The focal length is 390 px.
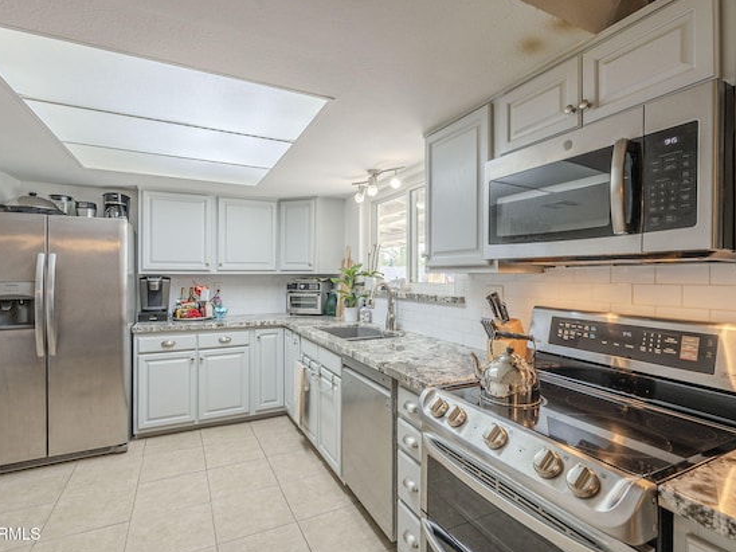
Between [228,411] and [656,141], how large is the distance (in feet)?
11.2

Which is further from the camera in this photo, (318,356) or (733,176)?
(318,356)

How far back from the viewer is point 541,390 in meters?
1.45

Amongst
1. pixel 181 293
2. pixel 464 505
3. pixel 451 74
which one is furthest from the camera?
pixel 181 293

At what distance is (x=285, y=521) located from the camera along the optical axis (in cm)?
209

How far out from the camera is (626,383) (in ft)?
4.36

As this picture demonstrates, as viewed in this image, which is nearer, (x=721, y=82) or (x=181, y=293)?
(x=721, y=82)

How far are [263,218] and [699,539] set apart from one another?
3.72 metres

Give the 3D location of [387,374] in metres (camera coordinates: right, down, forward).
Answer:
(0.09, 0.45, 1.78)

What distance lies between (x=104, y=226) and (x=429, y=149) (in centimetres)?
236

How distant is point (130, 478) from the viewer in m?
2.55

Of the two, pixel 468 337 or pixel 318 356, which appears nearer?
pixel 468 337

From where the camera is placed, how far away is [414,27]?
3.94 feet

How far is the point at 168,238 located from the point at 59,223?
0.87 m

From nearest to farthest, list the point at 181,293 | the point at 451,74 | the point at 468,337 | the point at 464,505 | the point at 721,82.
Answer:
the point at 721,82 → the point at 464,505 → the point at 451,74 → the point at 468,337 → the point at 181,293

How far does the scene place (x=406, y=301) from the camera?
292 centimetres

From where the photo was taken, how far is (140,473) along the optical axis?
2621 mm

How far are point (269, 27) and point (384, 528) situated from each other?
2.09 metres

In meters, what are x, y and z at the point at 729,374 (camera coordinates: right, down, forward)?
(1.02, 0.28, 1.09)

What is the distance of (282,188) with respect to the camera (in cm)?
348

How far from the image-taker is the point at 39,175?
3.03 m

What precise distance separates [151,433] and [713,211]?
3.72m

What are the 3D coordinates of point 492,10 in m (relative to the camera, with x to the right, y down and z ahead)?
(0.36, -0.76, 1.11)
